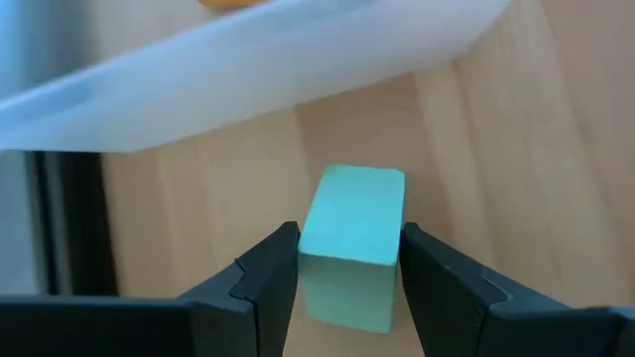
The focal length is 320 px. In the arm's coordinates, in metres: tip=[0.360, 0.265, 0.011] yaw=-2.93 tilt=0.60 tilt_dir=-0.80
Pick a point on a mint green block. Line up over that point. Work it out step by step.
Mint green block: pixel (352, 238)
Spot straight below the gripper: (350, 238)
Error right in the picture ~ 0.004 m
Error up in the picture ~ 0.000 m
Picture right, in the arm's axes = (cos(yaw), sin(yaw)) = (cos(-2.93), sin(-2.93)) = (-0.978, -0.210)
Picture up, in the arm's axes = (-sin(yaw), cos(yaw)) = (0.210, -0.978)
Move = error right * picture right + error up * picture up = 0.004 * (-0.978, -0.210) + 0.000 * (0.210, -0.978) = (-0.004, -0.001) m
Goal = tip + move = (0.360, 0.265) + (-0.004, -0.001) = (0.356, 0.264) m
Distance to move = sqrt((-0.004)**2 + (-0.001)**2) = 0.004 m
Already lined up (within 0.02 m)? 0.004 < 0.02, so yes
